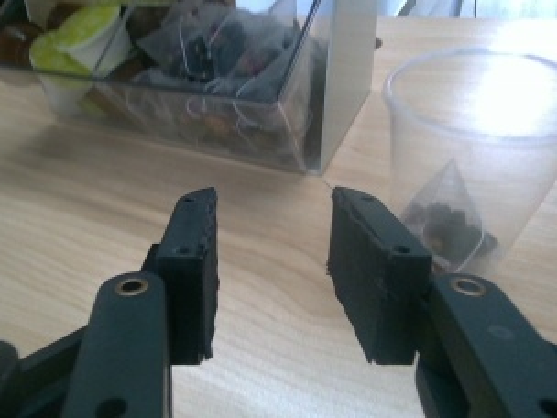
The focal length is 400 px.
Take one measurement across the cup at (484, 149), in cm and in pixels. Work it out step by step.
True span ≈ 7.1 cm
Edge pixels: (389, 75), (543, 196)
Span in the image = √((543 - 389)² + (196 - 75)²) = 196 px
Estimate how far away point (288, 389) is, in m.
0.166
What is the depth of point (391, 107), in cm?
14.8
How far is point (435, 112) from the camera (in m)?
0.171
